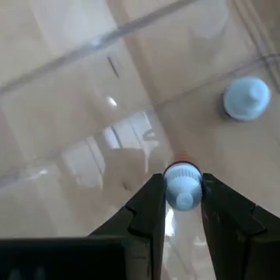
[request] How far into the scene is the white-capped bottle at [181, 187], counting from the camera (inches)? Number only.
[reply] 3.7
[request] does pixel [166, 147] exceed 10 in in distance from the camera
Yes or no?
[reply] no
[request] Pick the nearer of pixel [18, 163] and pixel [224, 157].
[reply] pixel [224, 157]
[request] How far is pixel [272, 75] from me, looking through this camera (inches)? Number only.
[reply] 5.3
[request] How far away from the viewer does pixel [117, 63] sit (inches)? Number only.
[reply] 5.9
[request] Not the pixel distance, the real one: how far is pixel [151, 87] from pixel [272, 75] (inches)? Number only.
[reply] 2.7
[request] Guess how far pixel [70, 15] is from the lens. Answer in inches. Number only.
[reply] 6.0
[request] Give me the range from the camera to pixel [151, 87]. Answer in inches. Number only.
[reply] 5.8
